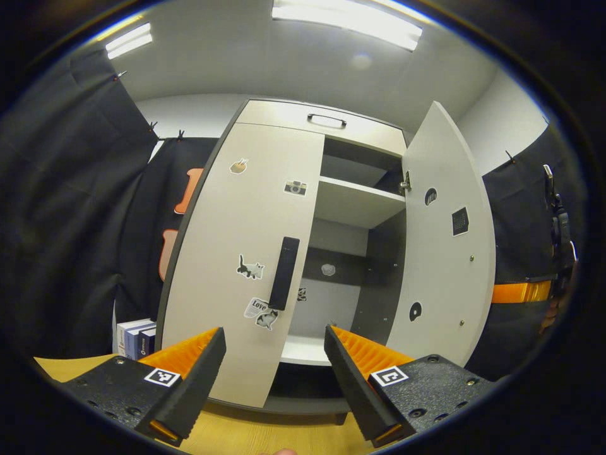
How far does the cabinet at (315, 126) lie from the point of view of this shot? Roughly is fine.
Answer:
About 51 cm from the camera.
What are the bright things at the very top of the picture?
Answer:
They are ceiling lights.
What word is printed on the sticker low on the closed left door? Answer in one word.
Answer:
Love
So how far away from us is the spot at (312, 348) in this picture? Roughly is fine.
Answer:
47 cm.
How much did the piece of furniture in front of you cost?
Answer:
Can't tell from the photo.
